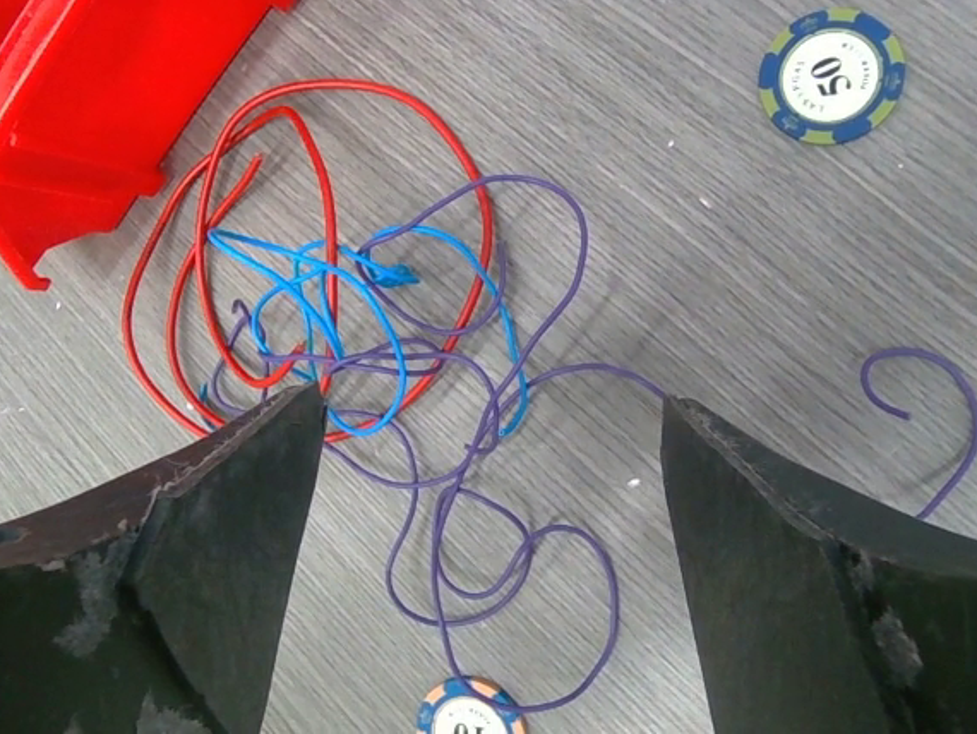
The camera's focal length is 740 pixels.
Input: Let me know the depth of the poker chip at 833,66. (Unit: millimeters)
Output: Approximately 218 millimeters.
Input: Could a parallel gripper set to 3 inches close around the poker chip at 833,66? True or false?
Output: True.
